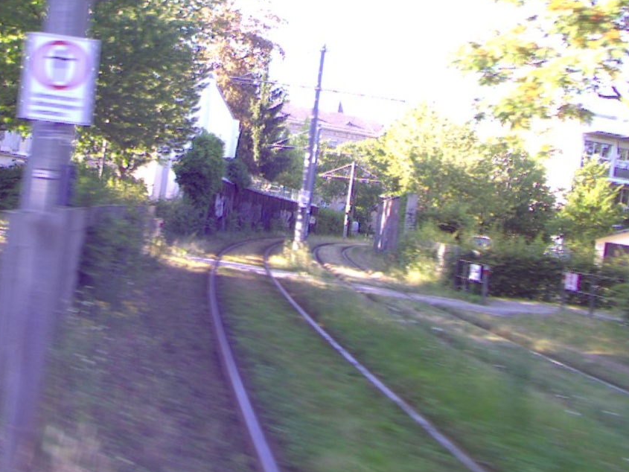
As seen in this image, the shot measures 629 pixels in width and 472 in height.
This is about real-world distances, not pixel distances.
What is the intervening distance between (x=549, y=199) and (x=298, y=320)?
41.4m

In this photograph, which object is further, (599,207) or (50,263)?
(599,207)

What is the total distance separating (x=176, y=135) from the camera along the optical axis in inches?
967

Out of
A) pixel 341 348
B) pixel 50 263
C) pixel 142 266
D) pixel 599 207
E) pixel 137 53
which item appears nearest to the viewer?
pixel 50 263

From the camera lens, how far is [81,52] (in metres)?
3.39

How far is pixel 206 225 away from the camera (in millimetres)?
31770

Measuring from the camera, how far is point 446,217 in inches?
1159

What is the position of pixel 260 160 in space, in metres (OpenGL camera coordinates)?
(-4.18, 5.55, -55.94)

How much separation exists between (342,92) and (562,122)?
22.7 feet

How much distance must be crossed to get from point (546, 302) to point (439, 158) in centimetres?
1473

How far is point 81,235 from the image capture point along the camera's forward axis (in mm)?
7240

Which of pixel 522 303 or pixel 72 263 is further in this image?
pixel 522 303

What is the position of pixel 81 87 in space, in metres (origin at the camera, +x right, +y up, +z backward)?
(-1.12, 0.69, -3.39)

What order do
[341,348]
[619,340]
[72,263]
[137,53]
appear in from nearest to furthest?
[72,263] < [341,348] < [619,340] < [137,53]

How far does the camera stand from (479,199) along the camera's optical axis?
3340cm

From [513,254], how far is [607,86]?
5159mm

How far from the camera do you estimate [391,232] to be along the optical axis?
3303 centimetres

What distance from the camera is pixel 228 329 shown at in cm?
937

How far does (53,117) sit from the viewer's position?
10.9 ft

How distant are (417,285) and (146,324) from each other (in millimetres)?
14794

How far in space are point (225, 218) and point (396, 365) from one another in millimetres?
33295

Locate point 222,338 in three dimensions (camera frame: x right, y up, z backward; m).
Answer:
(-1.11, -1.16, -8.68)

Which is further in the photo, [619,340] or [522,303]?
[522,303]
